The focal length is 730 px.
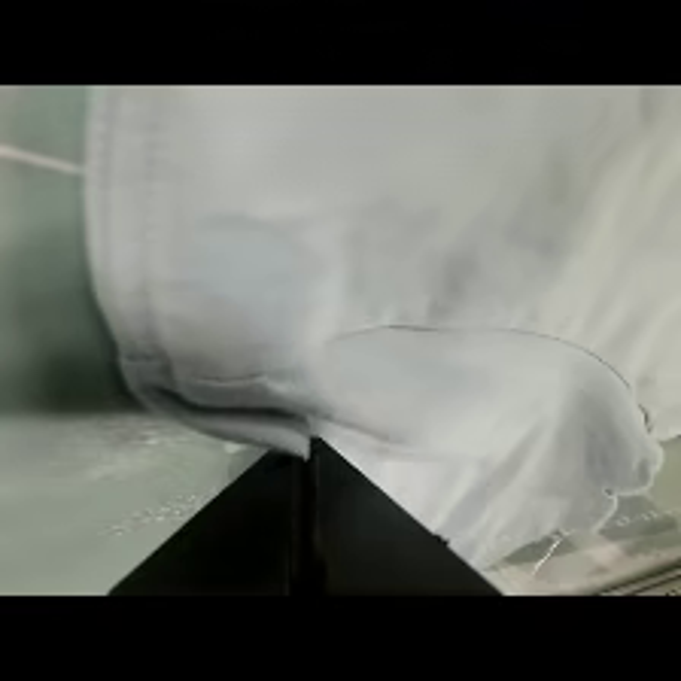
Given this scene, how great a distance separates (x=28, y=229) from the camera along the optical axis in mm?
113

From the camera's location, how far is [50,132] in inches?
4.16

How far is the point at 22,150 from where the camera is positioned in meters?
0.106

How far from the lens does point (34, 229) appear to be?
0.114 metres

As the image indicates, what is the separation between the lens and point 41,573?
167 mm

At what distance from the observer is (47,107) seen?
104 mm
